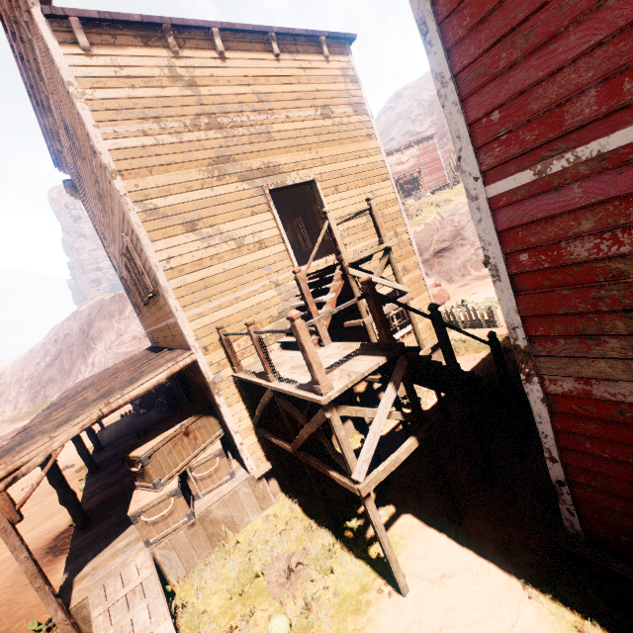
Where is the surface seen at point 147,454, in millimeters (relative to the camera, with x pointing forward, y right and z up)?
(6520, -3474, -2842)

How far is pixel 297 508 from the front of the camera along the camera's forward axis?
712 centimetres

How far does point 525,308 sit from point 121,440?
16184mm

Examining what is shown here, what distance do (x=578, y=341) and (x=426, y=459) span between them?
5.28m

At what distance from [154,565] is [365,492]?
481 centimetres

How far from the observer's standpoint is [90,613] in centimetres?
553

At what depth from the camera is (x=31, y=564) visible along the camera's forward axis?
207 inches

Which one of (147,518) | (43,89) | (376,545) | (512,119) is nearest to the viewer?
(512,119)

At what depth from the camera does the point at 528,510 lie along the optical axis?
519 cm

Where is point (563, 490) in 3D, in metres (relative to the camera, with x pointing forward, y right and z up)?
(3.51, 2.73, -1.92)

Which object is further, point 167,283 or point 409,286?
point 409,286

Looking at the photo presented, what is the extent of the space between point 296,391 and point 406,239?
794cm

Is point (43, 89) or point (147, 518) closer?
point (147, 518)

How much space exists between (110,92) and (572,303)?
8675 mm

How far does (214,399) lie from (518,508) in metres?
6.18

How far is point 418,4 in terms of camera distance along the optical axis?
2.74 metres

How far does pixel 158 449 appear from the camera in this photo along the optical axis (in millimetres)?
6723

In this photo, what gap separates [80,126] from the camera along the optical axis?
689cm

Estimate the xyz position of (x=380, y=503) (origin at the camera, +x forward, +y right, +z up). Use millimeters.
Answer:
(6469, 1304, -3831)

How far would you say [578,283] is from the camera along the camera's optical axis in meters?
2.68

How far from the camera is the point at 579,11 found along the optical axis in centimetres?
207

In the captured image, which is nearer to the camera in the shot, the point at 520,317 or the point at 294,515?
the point at 520,317

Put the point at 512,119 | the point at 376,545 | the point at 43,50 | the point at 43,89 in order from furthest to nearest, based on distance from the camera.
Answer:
the point at 43,89 → the point at 43,50 → the point at 376,545 → the point at 512,119
